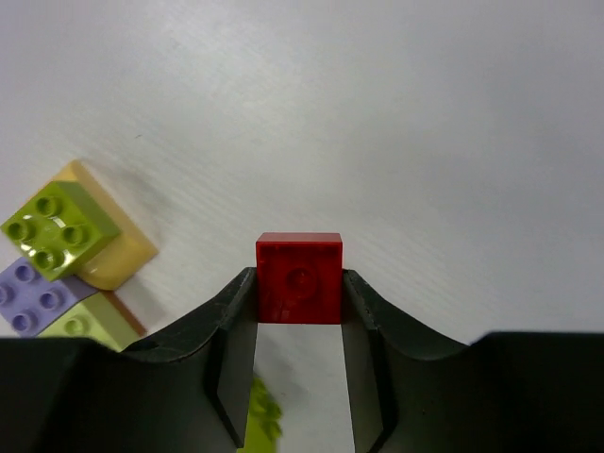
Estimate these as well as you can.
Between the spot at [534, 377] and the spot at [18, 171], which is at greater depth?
The spot at [18, 171] is further.
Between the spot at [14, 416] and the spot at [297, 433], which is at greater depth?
The spot at [297, 433] is further.
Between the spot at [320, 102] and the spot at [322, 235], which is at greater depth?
The spot at [320, 102] is further.
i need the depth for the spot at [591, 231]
20.1 cm.
